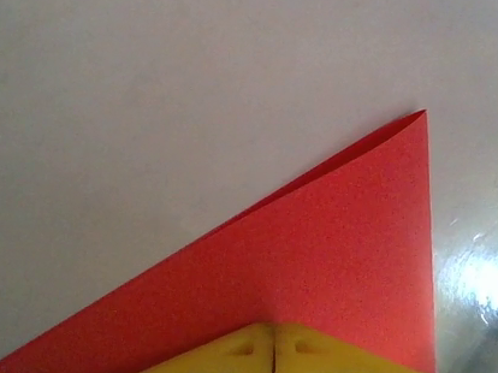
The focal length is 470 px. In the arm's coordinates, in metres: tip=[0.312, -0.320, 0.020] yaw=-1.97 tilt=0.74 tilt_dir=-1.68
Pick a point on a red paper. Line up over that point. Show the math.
Red paper: at (328, 255)
Where the gripper would land: (268, 343)
Error right in the picture ≈ 0.016 m
Error up in the picture ≈ 0.014 m
Picture right, in the arm's axes = (cos(yaw), sin(yaw)) = (cos(-1.97), sin(-1.97)) = (-0.389, -0.921)
Picture up, in the arm's axes = (-sin(yaw), cos(yaw)) = (0.921, -0.389)
Move = error right × picture right + error up × picture up = 0.016 × (-0.389, -0.921) + 0.014 × (0.921, -0.389) = (0.007, -0.020) m
Goal = tip + move = (0.312, -0.320) + (0.007, -0.020) = (0.319, -0.340) m
Length of the move = √(0.007² + (-0.020)²) = 0.021 m
Lined up to begin with (within 0.02 m)? 0.021 ≥ 0.02, so no
